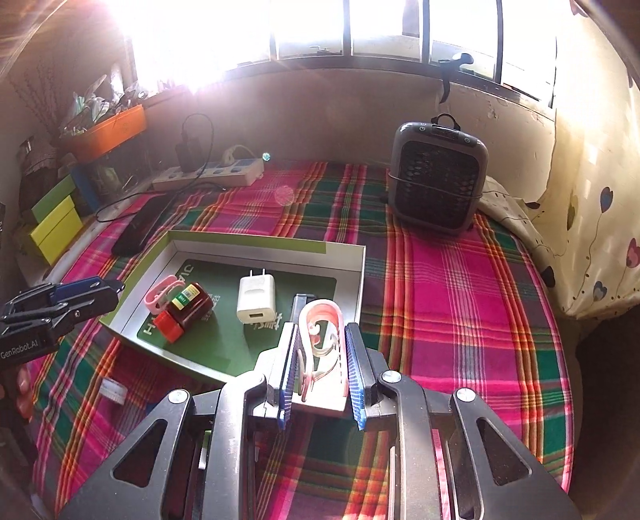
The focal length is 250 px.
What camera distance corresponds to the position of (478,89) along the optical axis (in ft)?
0.903

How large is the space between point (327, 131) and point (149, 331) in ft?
1.437

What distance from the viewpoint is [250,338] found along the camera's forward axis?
0.667 ft

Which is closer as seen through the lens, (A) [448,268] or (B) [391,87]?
(A) [448,268]

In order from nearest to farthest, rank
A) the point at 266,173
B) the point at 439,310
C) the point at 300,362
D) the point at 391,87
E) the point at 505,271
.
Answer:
the point at 300,362, the point at 439,310, the point at 505,271, the point at 391,87, the point at 266,173

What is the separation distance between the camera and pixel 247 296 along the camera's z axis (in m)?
0.210

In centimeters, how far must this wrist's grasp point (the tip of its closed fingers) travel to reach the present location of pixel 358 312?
5.7

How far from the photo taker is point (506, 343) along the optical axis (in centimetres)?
18.0

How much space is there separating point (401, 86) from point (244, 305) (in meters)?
0.422

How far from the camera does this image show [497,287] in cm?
23.0

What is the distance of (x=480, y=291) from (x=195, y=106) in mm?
638

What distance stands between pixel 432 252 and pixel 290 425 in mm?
238

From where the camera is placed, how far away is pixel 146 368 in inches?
7.05

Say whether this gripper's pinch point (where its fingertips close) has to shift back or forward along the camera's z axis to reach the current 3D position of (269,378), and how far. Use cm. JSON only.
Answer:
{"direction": "back", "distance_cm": 4.9}

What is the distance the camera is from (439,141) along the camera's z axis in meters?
0.222

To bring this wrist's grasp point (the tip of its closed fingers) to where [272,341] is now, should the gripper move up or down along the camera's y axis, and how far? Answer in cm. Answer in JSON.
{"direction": "down", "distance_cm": 2.6}

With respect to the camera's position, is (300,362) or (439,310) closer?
(300,362)

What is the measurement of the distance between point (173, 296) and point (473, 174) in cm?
35.3

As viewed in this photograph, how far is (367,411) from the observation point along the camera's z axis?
0.222ft

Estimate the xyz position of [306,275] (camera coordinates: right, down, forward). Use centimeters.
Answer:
(-1.2, 0.7, 25.0)

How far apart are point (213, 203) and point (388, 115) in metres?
0.343

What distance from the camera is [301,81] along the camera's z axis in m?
0.360

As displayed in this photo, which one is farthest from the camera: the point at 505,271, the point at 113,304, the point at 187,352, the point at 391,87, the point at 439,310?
the point at 391,87

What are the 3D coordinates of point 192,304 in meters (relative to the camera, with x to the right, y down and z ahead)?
(-0.110, 0.032, 0.195)

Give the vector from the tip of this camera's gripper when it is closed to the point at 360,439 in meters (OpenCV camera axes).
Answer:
(0.029, 0.085, 0.013)

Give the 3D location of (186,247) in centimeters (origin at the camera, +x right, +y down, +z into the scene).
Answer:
(-16.8, -2.6, 28.2)

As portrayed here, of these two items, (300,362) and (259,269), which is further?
(259,269)
